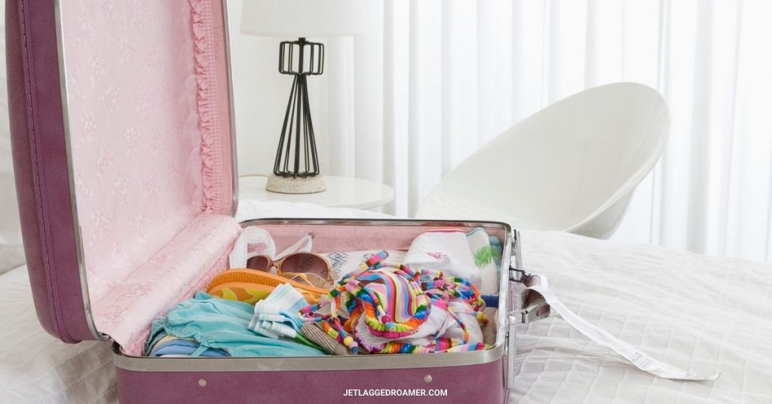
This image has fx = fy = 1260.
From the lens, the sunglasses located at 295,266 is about 2.02m away.
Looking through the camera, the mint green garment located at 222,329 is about 1.55m away.
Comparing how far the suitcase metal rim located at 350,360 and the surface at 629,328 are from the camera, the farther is the surface at 629,328.
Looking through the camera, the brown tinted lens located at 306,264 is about 2.03m away.
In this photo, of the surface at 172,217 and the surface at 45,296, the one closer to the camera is the surface at 45,296.
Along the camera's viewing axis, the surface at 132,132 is 1.77m out.
